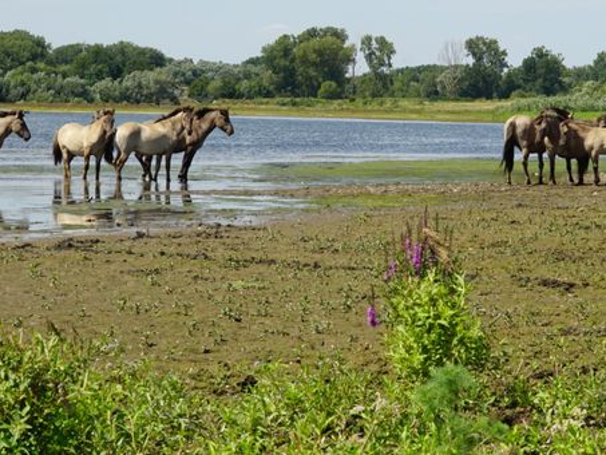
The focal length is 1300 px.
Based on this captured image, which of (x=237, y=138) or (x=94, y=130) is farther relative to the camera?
(x=237, y=138)

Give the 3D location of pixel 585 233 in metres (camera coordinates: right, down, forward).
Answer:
(3.53, 0.08, 16.18)

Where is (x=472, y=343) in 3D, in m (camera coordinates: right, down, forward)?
(0.97, 0.66, 7.40)

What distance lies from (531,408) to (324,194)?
56.5ft

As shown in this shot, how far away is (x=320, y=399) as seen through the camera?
730 cm

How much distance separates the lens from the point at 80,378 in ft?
21.0

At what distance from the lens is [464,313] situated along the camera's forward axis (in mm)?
7321

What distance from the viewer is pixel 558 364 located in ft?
27.7

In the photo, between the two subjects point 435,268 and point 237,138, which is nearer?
point 435,268

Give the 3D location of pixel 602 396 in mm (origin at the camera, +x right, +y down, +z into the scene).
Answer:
(1727, 976, 7464)

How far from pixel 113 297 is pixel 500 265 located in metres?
4.17

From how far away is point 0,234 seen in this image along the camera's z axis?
1678 cm

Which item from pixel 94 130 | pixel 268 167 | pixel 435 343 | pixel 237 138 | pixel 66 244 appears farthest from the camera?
pixel 237 138

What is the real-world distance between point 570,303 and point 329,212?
989 centimetres

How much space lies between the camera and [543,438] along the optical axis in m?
6.69

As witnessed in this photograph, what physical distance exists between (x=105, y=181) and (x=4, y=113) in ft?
8.55

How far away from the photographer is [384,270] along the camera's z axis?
12.7m

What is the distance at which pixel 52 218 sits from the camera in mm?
19337

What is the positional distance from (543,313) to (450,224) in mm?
7179

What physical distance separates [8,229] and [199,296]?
22.2ft

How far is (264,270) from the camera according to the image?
13.1 metres

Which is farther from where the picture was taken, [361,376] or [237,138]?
[237,138]

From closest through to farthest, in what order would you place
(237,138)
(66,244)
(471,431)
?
(471,431)
(66,244)
(237,138)
